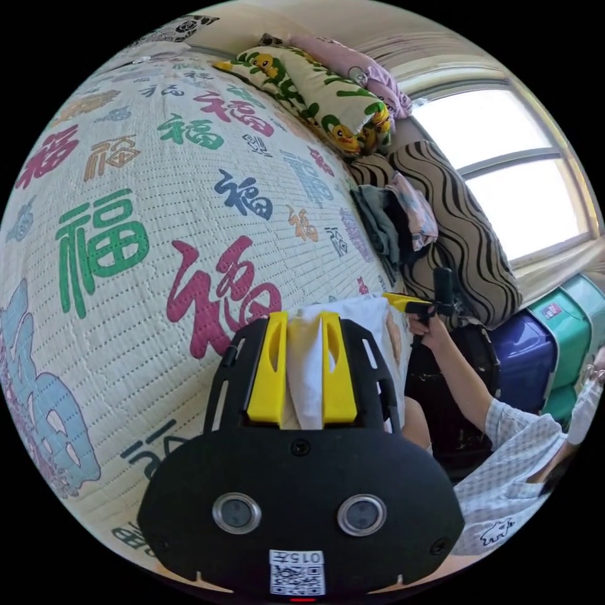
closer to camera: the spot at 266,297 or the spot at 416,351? The spot at 266,297
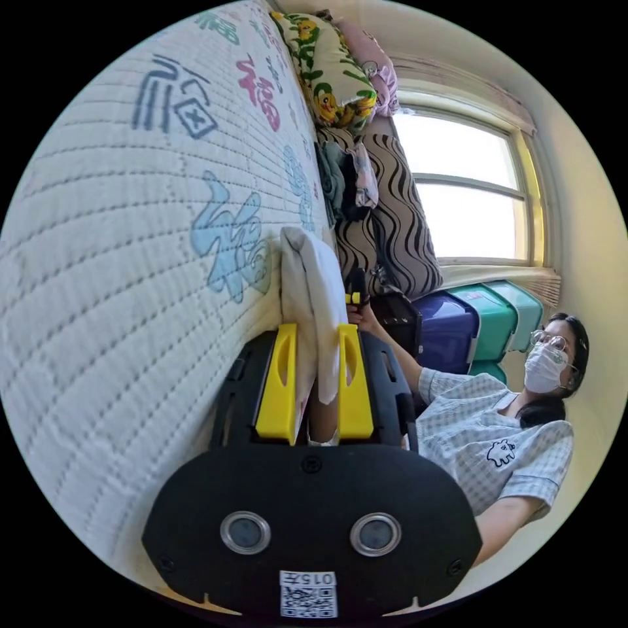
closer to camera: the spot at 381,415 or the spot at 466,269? The spot at 381,415
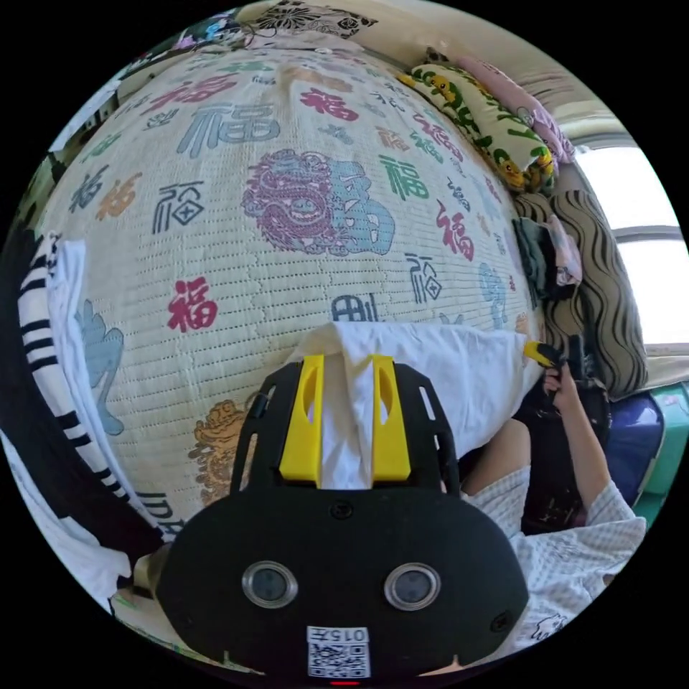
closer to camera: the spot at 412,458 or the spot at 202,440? The spot at 412,458
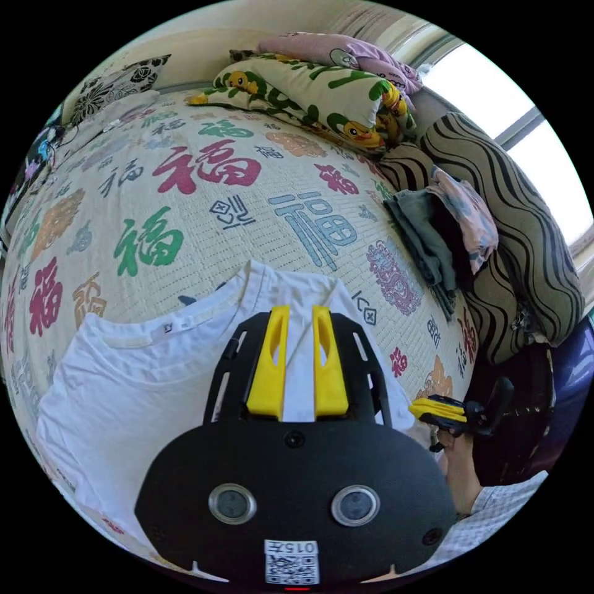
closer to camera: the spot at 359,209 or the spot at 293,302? The spot at 293,302
